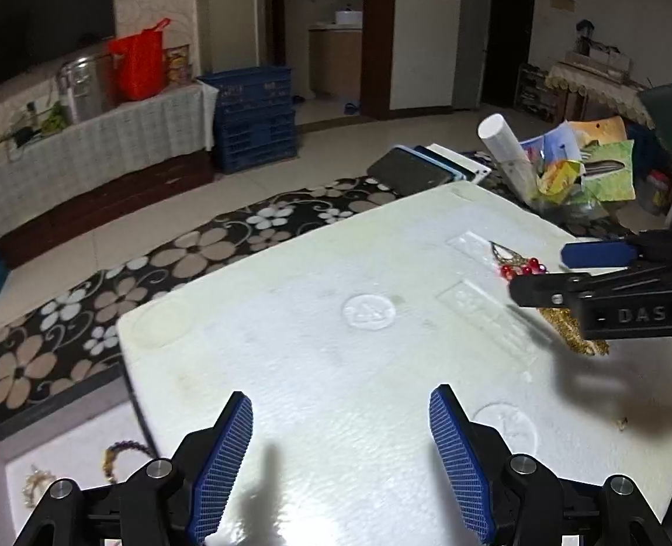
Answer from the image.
### Need the camera-distance difference: pixel <376, 257> minus pixel <95, 495>. Measure in cm.
Close to 17.5 cm.

### How far back from the lens is pixel <258, 483>, in cm?
Pixel <258, 483> sits about 12.0 cm away.

### Which one is more distant from the lens: pixel <413, 264> or pixel <267, 230>?
pixel <267, 230>

### Let me know the depth of pixel <525, 392>. Measure in cm.
I'd say 15.0 cm.

